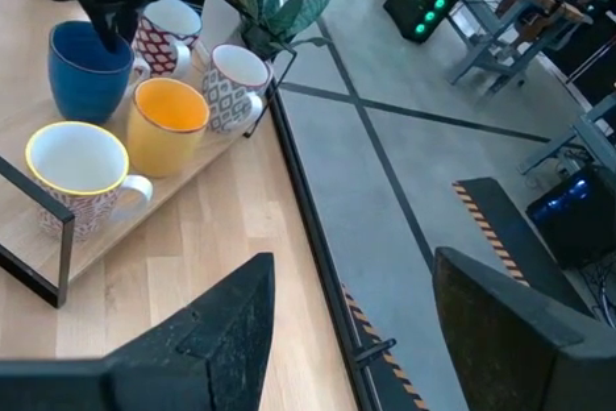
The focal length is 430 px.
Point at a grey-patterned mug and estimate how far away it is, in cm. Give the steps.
Position in the image: (238, 74)
Endpoints: (224, 132), (243, 49)
Size in pixels = sqrt((243 - 224)^2 + (132 - 49)^2) = 85 px
Real size ≈ 11.8 cm
Distance from the camera = focal length * real size / size in pixels = 430 * 11.8 / 85 = 59.7 cm
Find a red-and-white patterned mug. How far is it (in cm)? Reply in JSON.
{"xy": [169, 23], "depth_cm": 55.2}
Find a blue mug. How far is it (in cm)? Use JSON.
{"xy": [90, 71], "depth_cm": 45.7}
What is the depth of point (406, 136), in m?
2.464
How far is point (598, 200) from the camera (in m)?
2.253
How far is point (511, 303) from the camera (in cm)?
7.4
